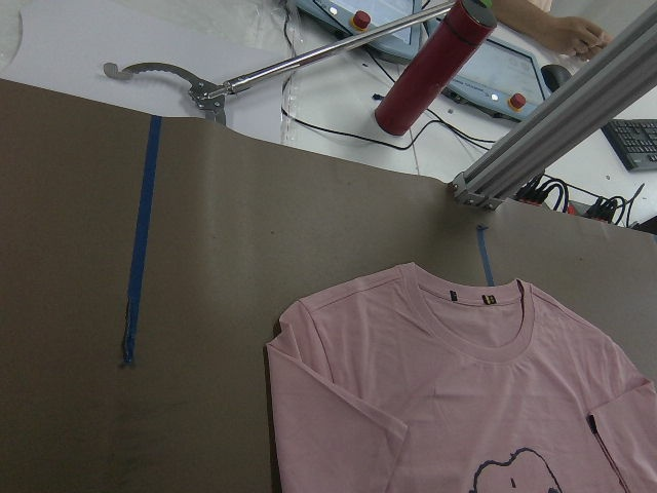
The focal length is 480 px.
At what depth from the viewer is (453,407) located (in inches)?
18.65

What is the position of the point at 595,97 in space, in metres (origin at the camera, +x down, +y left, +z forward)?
(-0.148, -0.259, 0.462)

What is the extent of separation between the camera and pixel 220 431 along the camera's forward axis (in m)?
0.372

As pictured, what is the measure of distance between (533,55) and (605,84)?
2.392ft

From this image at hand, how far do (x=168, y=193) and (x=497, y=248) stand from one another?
1.328 feet

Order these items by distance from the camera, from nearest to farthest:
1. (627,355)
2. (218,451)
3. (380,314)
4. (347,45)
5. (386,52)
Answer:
1. (218,451)
2. (380,314)
3. (627,355)
4. (347,45)
5. (386,52)

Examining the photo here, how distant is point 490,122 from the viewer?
93.7cm

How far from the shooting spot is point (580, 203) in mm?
911

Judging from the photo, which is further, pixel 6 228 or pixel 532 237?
pixel 532 237

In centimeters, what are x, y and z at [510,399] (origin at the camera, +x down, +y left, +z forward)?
(16.0, -19.4, 51.0)

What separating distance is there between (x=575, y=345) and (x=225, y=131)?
0.490 meters

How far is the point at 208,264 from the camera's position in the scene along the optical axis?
1.418ft

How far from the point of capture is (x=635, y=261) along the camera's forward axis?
740 millimetres

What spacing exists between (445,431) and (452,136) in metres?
0.567

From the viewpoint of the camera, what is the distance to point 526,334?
0.564m

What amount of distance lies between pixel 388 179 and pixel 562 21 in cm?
89.6

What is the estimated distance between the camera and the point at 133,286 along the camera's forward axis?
0.395 m

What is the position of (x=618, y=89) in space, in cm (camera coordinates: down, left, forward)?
(-15.2, -27.6, 45.3)

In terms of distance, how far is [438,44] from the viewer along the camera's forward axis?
655 millimetres

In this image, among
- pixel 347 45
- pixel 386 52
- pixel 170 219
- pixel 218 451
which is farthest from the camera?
pixel 386 52

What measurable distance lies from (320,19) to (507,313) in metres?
0.577

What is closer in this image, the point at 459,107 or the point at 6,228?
the point at 6,228

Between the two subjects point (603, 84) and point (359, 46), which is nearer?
point (603, 84)
